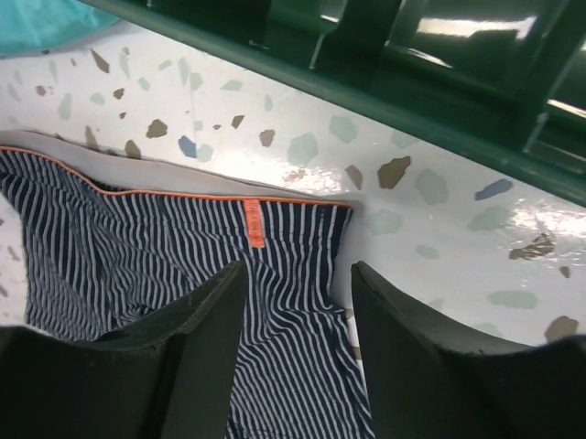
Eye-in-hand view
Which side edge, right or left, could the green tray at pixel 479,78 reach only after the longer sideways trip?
Left.
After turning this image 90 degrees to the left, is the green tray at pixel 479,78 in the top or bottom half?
Top.
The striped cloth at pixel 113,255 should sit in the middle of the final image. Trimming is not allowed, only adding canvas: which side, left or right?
Left.
